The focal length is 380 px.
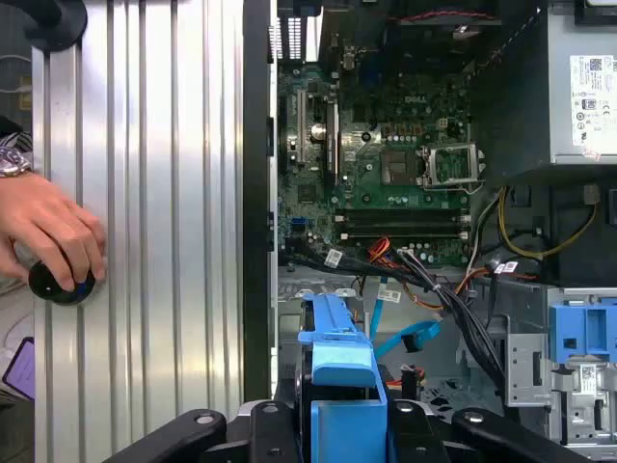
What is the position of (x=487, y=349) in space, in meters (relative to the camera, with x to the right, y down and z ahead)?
(0.171, 0.108, 0.359)

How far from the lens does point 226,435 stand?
0.11 metres

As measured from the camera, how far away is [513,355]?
0.31m

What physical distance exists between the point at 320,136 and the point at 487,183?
0.655 feet

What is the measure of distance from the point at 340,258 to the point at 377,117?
0.19 m

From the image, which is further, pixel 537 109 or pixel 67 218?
pixel 67 218

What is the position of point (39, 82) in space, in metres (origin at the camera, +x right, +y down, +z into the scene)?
(-0.336, -0.193, 0.476)

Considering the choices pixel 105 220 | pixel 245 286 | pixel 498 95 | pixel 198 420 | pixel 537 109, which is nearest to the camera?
pixel 198 420

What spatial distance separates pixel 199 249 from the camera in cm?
47.3

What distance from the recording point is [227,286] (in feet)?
1.56

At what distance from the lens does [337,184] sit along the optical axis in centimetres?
45.8

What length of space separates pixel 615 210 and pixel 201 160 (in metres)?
0.45

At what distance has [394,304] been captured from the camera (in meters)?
0.47

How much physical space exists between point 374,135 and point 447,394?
1.038 feet

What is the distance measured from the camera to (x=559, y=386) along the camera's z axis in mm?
312

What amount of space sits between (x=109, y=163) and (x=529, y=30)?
1.568ft

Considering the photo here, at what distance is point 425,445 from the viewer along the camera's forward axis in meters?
0.09

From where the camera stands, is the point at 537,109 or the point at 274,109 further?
the point at 537,109

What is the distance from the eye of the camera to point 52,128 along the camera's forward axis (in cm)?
47.2

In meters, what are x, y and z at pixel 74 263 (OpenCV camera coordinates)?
(-0.253, 0.031, 0.414)

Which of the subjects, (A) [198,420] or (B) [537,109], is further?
(B) [537,109]

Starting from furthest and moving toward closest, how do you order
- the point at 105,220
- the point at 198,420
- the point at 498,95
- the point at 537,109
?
the point at 105,220, the point at 498,95, the point at 537,109, the point at 198,420

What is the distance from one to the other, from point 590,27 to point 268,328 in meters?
0.37
